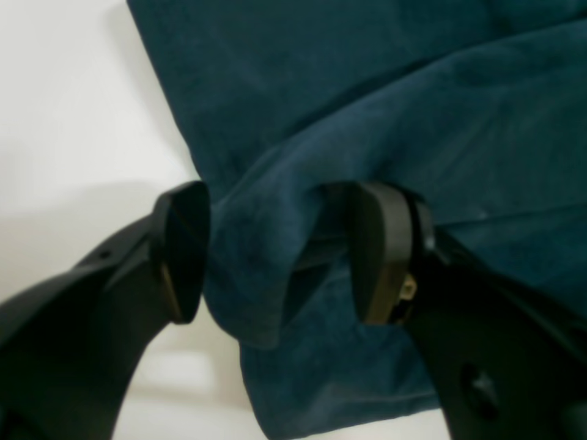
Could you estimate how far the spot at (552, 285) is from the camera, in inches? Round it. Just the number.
4
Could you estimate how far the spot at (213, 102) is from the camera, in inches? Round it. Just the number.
4
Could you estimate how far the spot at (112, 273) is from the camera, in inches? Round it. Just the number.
3
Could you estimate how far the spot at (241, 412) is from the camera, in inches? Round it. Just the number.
7
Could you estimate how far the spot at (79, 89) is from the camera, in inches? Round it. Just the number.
6
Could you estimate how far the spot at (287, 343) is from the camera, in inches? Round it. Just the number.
5
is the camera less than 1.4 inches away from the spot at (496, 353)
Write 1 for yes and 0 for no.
0
